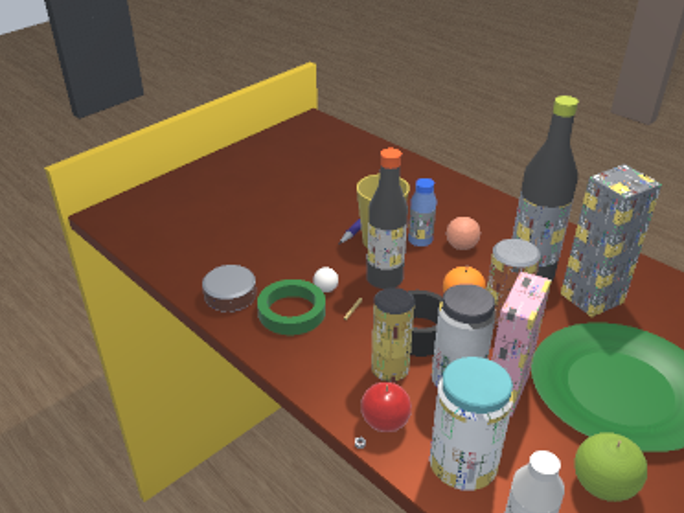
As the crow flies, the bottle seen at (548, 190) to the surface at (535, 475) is 46.9 cm.
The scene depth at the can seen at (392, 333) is 96.2 cm.
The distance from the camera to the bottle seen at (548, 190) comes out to 108.6 cm.
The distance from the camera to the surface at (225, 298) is 111.7 cm.
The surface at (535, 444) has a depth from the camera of 93.9 cm.
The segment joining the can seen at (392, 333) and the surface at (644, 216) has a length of 39.8 cm.
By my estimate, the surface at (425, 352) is 105.8 cm from the camera.
